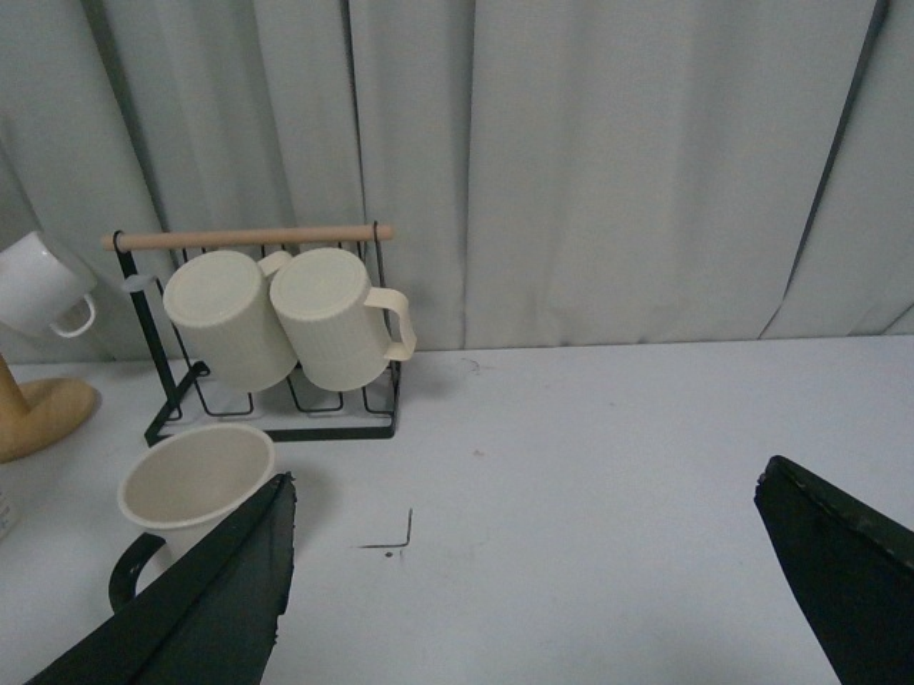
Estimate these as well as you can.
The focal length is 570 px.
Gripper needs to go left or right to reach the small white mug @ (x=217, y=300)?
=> To reach the small white mug @ (x=217, y=300), the hand has to go left.
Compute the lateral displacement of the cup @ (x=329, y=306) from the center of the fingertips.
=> Seen from the wrist camera, the cup @ (x=329, y=306) is offset from the fingertips by 102 millimetres to the left.
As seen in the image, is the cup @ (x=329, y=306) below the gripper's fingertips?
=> No.
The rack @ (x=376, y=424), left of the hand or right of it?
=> To line up with the rack @ (x=376, y=424), the gripper must shift left.
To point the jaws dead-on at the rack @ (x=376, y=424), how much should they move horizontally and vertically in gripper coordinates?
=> In the gripper's own frame, pointing the fingers straight at the rack @ (x=376, y=424) calls for a shift of 84 millimetres to the left and 251 millimetres down.
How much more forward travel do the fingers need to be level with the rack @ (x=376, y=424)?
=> The approach-axis offset between the TCP and the rack @ (x=376, y=424) is 341 millimetres.
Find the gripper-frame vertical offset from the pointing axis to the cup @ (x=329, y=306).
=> In the gripper's frame, the vertical correction needed to align with the cup @ (x=329, y=306) is 109 millimetres down.
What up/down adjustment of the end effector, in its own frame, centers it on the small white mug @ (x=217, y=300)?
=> The up/down offset of the small white mug @ (x=217, y=300) from the tool axis, in the end effector's frame, is 106 millimetres down.
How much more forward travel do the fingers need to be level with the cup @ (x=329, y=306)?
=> For the fingertips to be even with the cup @ (x=329, y=306), the arm must advance 295 millimetres.
